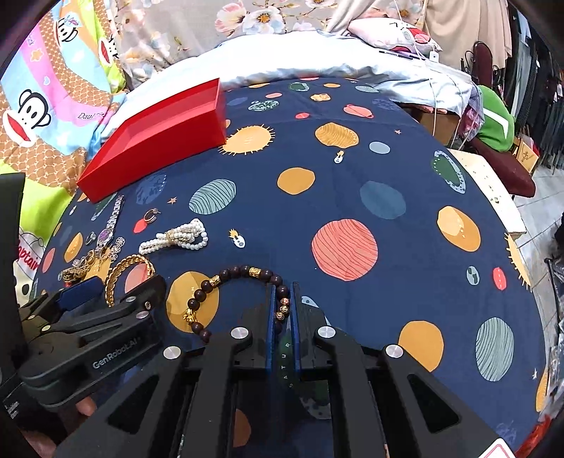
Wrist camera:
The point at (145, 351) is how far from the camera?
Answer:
About 8.5 cm
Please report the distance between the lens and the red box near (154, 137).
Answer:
About 20.9 cm
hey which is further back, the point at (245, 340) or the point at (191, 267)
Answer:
The point at (191, 267)
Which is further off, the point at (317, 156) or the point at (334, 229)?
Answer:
The point at (317, 156)
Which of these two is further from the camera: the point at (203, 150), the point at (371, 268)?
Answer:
The point at (203, 150)
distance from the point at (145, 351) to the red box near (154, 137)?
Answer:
About 23.2 cm
